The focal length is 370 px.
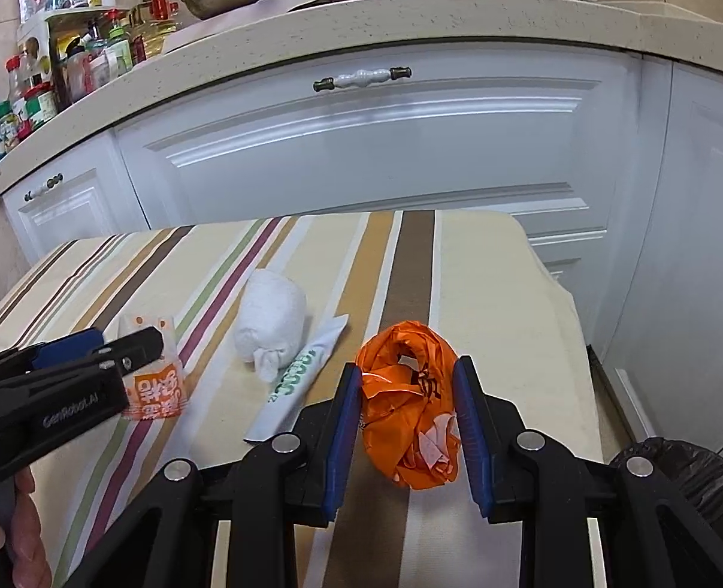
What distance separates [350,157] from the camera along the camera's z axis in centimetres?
47.6

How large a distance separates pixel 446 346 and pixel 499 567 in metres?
0.09

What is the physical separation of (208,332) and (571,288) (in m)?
0.63

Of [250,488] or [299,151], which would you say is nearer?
[250,488]

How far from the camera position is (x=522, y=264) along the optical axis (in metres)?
0.25

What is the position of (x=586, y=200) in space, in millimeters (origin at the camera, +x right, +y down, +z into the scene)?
(365, -154, 509)

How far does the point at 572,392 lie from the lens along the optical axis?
6.39 inches

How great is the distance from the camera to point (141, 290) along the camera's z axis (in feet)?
1.06

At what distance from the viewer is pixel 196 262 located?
1.127ft

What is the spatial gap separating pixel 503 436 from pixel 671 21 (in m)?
0.53

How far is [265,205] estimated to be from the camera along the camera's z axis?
52.1cm

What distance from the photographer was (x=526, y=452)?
7.0cm

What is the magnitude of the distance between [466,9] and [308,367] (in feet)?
1.39

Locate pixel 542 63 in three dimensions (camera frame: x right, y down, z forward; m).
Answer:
(0.232, -0.307, 0.373)

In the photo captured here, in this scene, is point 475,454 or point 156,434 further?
point 156,434

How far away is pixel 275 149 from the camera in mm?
468

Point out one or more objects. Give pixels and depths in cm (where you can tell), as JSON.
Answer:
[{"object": "crumpled orange plastic bag", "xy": [411, 407], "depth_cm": 11.5}, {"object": "stone counter", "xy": [462, 23], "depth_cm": 34.0}, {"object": "black-lined trash bin", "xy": [695, 491]}, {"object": "paper chopstick sleeve", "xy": [299, 377], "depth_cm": 19.2}]

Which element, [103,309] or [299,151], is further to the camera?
[299,151]
